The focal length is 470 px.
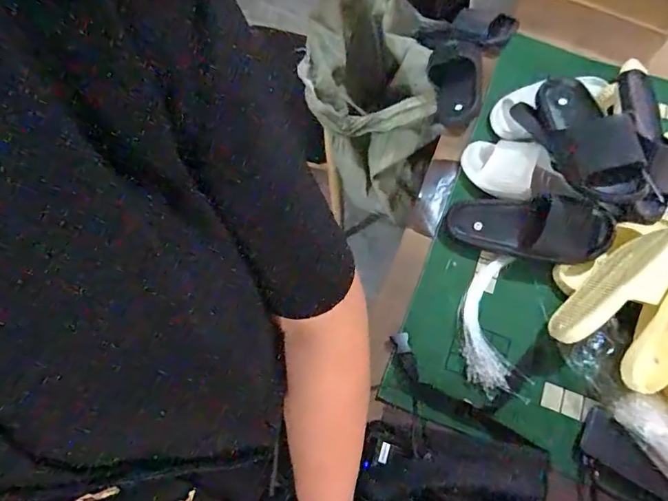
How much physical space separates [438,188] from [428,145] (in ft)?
0.727

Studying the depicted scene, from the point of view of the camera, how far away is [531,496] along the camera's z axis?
62.5 cm

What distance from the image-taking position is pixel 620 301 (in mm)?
695

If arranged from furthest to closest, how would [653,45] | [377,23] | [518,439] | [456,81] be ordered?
1. [653,45]
2. [377,23]
3. [456,81]
4. [518,439]

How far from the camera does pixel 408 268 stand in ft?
2.843

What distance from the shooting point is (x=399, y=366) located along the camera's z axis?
73.6cm

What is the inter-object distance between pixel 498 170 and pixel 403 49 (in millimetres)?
432

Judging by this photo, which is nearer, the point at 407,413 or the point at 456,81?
the point at 407,413

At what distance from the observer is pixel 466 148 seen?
0.902m

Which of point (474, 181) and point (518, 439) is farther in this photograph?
point (474, 181)

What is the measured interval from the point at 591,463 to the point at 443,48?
2.871ft

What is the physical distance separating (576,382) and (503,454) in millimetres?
173

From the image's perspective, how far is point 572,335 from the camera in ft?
2.255

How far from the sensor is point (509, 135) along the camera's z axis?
2.992 ft

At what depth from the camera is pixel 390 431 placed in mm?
675

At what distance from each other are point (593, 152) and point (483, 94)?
0.951ft

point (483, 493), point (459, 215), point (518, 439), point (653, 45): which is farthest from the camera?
point (653, 45)

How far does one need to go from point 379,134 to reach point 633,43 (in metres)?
0.771

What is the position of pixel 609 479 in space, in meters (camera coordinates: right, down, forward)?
(0.390, 0.325, 0.662)

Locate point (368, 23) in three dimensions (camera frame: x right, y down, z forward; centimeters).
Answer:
(8.4, -55.1, 113.2)

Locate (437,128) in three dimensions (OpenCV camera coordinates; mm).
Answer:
(232, -274, 1045)

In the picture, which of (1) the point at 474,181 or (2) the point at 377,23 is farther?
(2) the point at 377,23

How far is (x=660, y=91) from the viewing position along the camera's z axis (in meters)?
0.966
